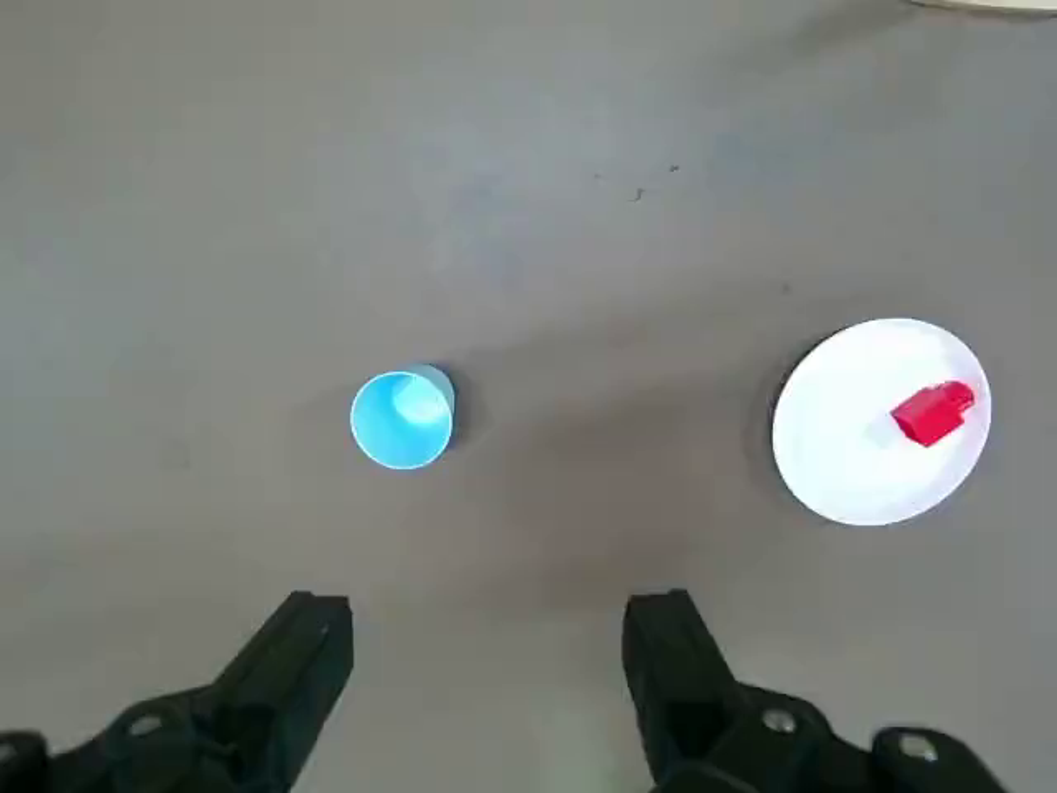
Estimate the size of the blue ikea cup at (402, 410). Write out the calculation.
Actual size ~ 8.2 cm
Edges: (402, 370), (402, 470)
Size in pixels = 470 - 370 = 100 px
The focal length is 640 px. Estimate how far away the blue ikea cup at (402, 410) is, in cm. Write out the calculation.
Distance = focal length * actual size / size in pixels = 640 * 8.2 / 100 = 52.5 cm
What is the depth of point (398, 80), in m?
0.493
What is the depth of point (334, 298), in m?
0.537
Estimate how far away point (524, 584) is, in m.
0.602
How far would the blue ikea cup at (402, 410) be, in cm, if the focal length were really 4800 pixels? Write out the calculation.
Distance = focal length * actual size / size in pixels = 4800 * 8.2 / 100 = 393.6 cm
